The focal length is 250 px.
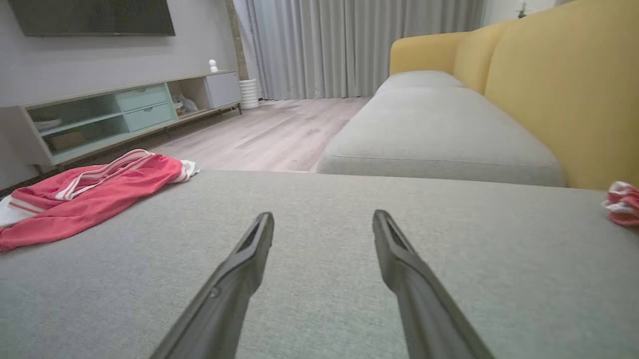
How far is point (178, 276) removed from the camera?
0.235 meters

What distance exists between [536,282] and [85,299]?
1.314 feet

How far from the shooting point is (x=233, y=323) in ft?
0.223

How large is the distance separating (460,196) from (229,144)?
1930mm

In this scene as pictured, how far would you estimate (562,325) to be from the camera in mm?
163

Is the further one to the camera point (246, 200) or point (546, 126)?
point (546, 126)

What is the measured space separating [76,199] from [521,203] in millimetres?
623

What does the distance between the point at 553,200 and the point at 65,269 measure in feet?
1.933

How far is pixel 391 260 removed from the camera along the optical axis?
8.3cm

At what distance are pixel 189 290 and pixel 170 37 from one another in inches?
121.44

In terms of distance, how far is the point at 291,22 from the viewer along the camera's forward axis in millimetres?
3335

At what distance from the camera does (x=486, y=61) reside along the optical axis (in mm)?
1287

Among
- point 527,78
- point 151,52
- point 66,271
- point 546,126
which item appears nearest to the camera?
point 66,271

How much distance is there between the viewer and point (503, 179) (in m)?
0.510

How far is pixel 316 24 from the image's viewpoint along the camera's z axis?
3257 mm

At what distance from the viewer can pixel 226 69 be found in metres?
3.154

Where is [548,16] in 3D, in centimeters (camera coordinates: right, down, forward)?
(73.5, -58.8, 73.8)

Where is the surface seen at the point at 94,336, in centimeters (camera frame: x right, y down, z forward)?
(-18.4, 11.2, 19.2)

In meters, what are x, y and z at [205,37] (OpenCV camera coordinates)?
(-1.318, -1.875, 2.783)

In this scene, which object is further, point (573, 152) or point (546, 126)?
point (546, 126)

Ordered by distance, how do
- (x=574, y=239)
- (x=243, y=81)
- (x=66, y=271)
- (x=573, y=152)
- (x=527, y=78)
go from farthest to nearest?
(x=243, y=81), (x=527, y=78), (x=573, y=152), (x=66, y=271), (x=574, y=239)

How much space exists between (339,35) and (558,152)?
339.7 cm

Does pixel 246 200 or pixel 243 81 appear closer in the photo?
pixel 246 200
